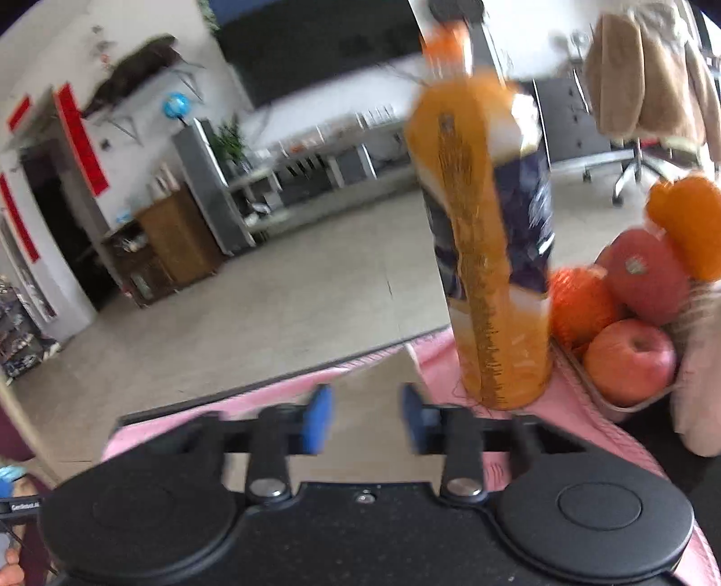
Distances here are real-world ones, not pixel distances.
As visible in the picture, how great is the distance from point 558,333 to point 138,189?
2689 mm

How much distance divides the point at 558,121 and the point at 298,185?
65.70 inches

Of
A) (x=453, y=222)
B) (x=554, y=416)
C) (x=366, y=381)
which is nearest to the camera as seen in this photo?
(x=453, y=222)

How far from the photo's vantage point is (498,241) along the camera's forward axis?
18.8 centimetres

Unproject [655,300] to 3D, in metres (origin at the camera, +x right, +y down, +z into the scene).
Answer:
(0.234, -0.010, 0.198)

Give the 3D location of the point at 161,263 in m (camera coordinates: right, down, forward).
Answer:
(-1.392, -0.339, 1.955)

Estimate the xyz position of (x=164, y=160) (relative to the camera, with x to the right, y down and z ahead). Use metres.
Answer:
(-1.431, -1.072, 1.872)

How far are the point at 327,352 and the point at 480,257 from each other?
0.913 metres

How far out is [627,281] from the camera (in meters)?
0.221

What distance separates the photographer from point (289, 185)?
6.588 feet

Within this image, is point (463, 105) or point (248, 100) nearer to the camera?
point (463, 105)

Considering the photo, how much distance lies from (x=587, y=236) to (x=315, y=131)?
1611 mm

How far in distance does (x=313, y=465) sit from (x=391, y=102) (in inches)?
83.84

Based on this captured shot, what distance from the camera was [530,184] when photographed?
0.171 metres

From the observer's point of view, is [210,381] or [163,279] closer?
[210,381]

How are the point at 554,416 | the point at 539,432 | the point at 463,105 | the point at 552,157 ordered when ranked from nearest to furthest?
the point at 539,432, the point at 463,105, the point at 554,416, the point at 552,157

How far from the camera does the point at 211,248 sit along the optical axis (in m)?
2.056

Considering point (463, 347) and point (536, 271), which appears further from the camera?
point (463, 347)

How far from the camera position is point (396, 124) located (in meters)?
1.776

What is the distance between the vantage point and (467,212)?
0.185 m

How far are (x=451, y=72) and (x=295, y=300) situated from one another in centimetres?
132.1

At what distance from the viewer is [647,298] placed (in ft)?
0.672

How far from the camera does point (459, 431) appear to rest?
8.0cm
